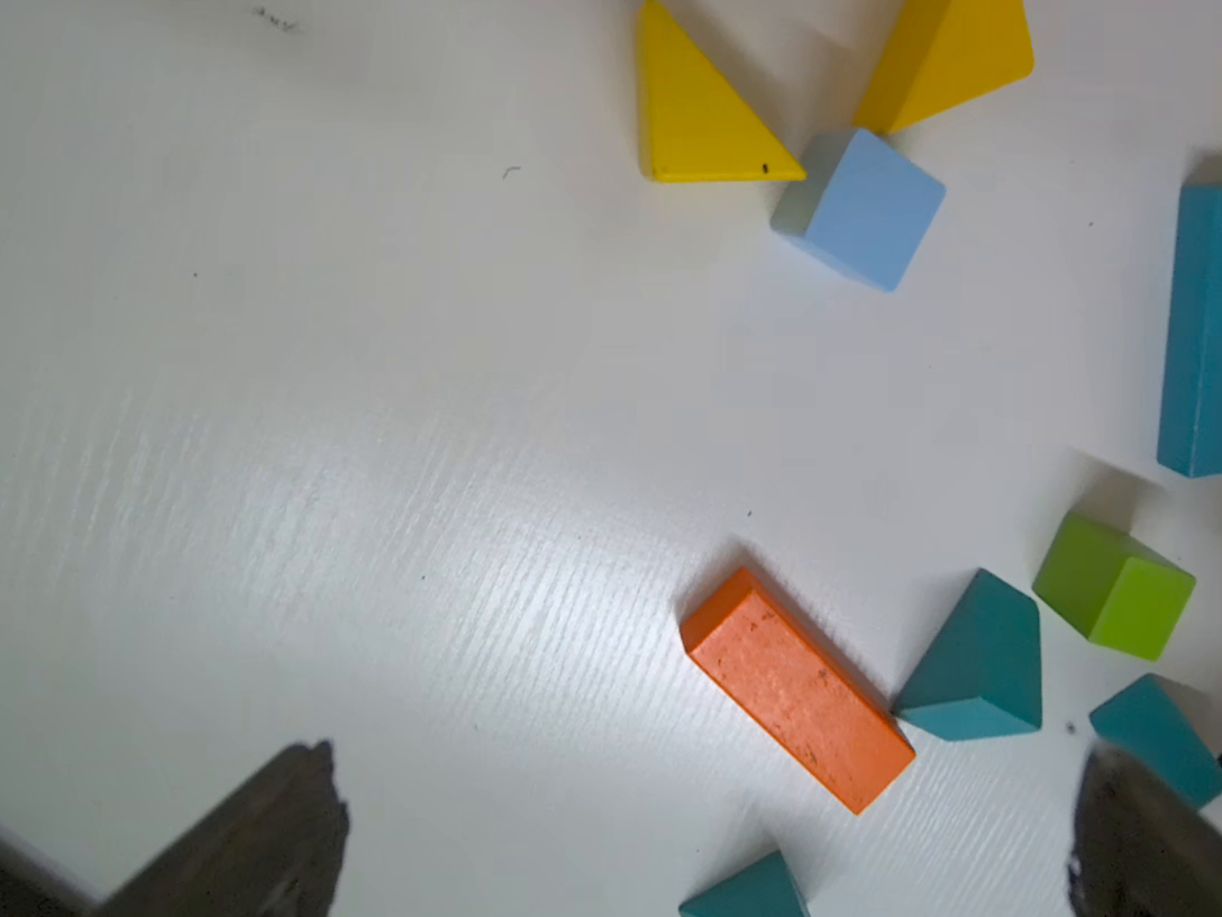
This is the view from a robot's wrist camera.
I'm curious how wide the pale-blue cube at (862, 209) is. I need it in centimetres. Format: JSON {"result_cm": 3.3}
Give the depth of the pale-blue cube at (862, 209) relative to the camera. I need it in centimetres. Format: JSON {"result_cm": 19.0}
